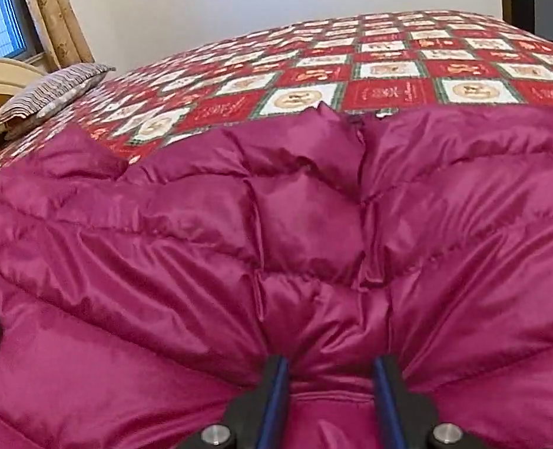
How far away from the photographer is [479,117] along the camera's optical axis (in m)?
0.144

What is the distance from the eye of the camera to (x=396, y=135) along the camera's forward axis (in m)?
0.152

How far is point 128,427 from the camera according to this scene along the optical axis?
0.094 metres

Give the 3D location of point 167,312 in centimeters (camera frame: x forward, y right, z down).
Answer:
(12.0, -3.9, 3.0)

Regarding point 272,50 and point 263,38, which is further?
point 263,38

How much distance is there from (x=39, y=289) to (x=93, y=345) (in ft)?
0.124

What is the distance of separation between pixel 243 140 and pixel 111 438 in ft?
0.442

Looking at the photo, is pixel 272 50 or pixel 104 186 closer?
pixel 104 186

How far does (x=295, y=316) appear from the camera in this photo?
0.116m

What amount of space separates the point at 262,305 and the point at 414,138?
9.6 cm

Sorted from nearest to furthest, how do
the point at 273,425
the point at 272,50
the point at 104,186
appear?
the point at 273,425, the point at 104,186, the point at 272,50

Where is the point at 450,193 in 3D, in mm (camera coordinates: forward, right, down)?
(121, 62, -13)

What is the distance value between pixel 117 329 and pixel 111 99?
880 millimetres

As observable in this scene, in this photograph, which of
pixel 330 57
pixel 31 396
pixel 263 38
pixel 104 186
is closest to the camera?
pixel 31 396

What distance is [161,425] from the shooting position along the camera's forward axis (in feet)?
0.314

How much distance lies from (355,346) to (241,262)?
49 mm

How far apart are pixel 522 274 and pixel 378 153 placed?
0.266ft

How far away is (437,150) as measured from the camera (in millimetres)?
140

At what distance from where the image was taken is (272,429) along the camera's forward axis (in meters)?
0.076

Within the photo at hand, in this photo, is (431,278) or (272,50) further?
(272,50)

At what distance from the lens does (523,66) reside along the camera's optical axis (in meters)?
0.377

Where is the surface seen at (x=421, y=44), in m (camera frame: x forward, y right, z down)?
(0.533, 0.234, -0.320)

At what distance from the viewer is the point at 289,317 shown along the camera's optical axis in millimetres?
117
